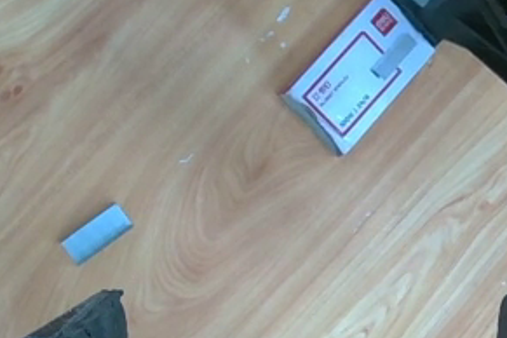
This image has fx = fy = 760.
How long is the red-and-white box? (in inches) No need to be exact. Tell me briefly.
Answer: Approximately 3 in.
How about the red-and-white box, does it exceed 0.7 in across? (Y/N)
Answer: Y
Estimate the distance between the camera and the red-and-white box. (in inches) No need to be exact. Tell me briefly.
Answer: 13 in.
